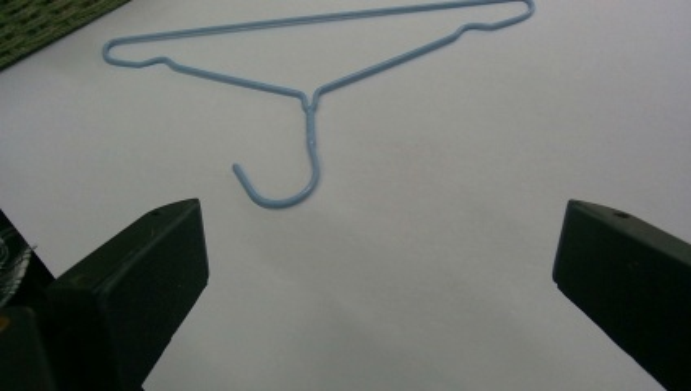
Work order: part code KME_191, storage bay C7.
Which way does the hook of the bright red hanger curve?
The hanger is blue, not red, and its hook curves round to the left in the photo.
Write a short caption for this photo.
Hanger on a white surface
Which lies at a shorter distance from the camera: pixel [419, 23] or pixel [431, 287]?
Should be pixel [431, 287].
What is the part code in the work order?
The part code is KME_191.
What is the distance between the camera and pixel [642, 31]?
It's 28.4 centimeters away.
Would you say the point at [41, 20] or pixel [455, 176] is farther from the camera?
It would be the point at [41, 20].
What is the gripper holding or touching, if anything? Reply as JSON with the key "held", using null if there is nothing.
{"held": null}
